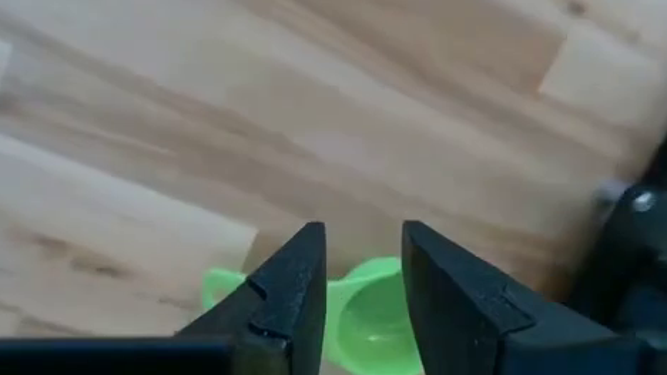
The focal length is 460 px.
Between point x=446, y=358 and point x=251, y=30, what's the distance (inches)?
7.6 inches
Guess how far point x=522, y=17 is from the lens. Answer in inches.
9.6 inches
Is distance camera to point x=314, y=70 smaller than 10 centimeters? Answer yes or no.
no
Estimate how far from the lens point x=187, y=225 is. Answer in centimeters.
25.1 centimeters
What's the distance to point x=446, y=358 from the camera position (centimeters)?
8.1 centimeters
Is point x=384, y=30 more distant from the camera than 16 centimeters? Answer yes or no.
yes
